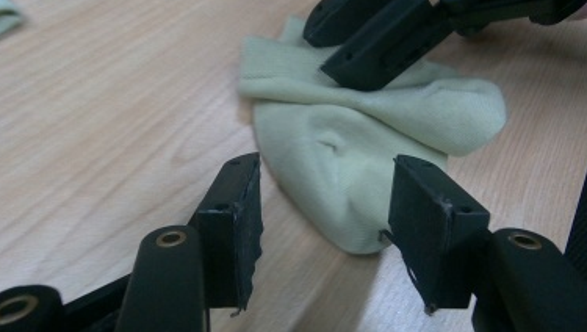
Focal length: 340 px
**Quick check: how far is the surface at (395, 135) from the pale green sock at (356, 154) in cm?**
~1.5cm

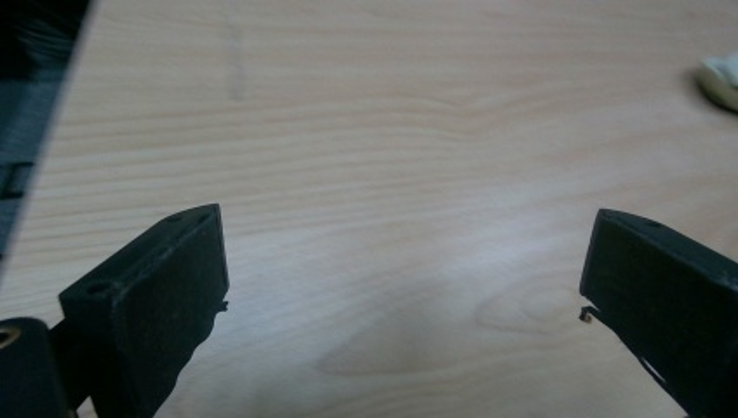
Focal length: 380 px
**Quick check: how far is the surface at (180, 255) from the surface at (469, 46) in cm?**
~24.7cm

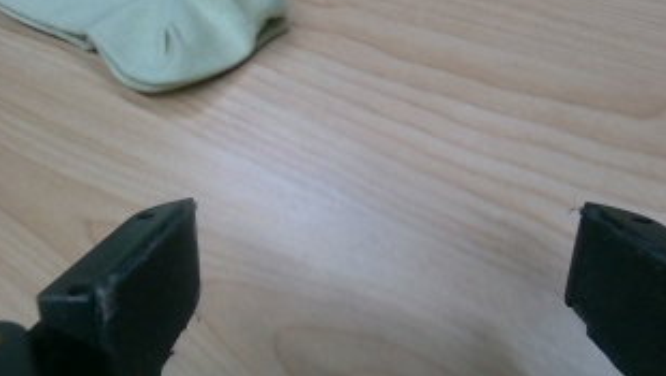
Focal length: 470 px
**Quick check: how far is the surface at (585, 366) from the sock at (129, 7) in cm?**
~20.7cm

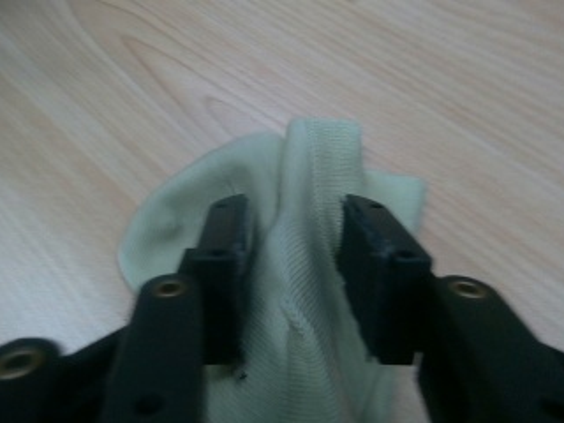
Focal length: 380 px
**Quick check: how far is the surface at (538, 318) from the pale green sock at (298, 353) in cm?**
~7.8cm

